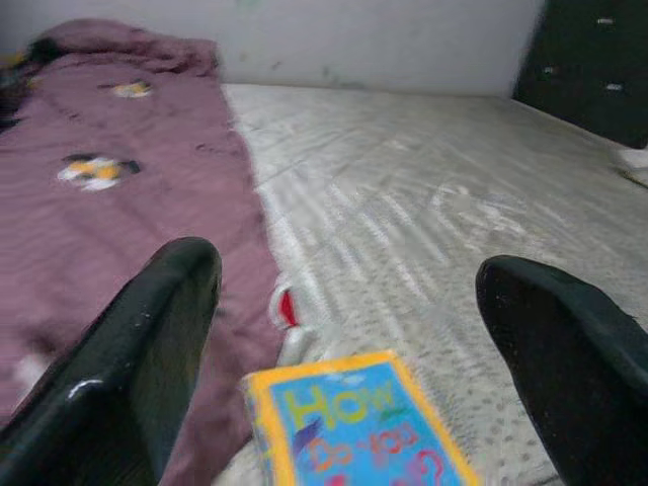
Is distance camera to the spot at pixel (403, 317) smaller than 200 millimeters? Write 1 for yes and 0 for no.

0

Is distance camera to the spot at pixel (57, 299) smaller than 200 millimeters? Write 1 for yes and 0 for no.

0

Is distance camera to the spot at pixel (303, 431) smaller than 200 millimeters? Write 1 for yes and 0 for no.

0

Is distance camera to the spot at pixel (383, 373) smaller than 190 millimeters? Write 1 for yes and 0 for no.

0

